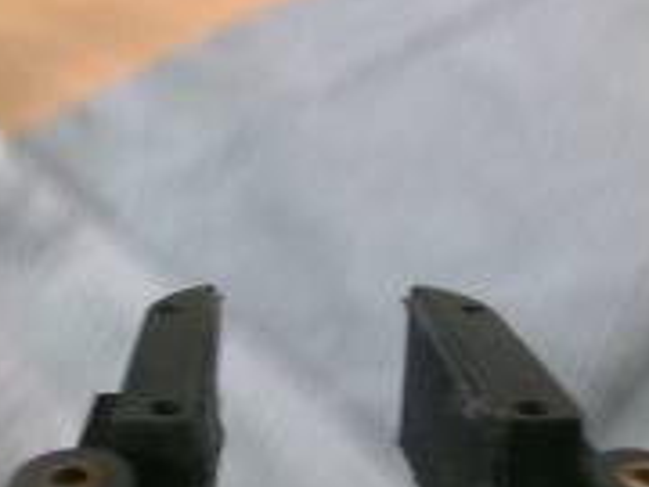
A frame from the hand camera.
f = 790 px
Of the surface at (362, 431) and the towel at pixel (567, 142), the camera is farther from the towel at pixel (567, 142).
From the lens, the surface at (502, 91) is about thirteen inches away.
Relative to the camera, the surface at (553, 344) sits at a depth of nine inches.
